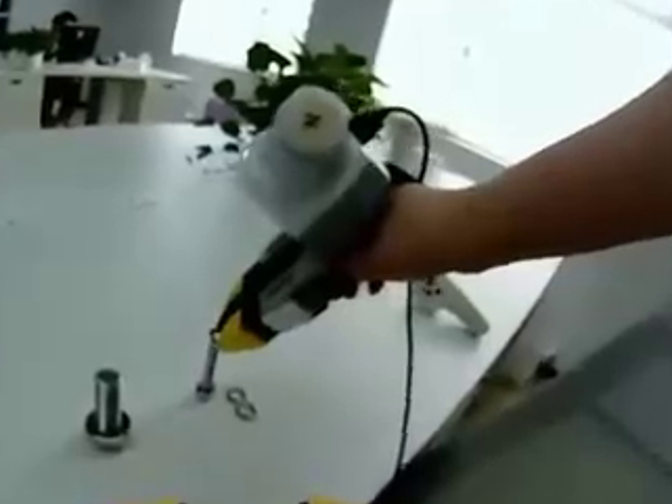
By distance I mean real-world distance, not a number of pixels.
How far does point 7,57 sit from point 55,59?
2.064 ft

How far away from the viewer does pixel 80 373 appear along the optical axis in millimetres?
334

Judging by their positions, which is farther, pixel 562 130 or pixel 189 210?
pixel 562 130

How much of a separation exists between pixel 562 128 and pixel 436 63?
0.883m

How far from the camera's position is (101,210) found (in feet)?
2.099

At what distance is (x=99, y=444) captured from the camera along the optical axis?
0.908 ft

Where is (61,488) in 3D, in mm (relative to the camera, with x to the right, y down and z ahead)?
(-184, 162, 231)

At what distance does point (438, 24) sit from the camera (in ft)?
8.468

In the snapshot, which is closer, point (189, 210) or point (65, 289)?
point (65, 289)

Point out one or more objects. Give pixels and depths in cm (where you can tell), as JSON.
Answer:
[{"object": "potted plant", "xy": [336, 70], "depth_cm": 102.8}, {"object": "black cable", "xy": [409, 390]}, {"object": "small stud", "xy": [208, 371], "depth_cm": 35.7}, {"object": "large stud", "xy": [105, 404], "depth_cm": 26.4}]

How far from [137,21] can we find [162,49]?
0.658 meters

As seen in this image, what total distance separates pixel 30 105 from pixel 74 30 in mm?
1185

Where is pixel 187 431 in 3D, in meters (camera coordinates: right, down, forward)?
(-0.117, 0.145, 0.323)

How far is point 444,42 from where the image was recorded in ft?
8.498

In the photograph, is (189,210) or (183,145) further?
(183,145)

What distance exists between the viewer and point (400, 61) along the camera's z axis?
2775mm

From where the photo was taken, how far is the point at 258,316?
29.5 cm

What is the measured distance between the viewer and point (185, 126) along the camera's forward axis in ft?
4.528
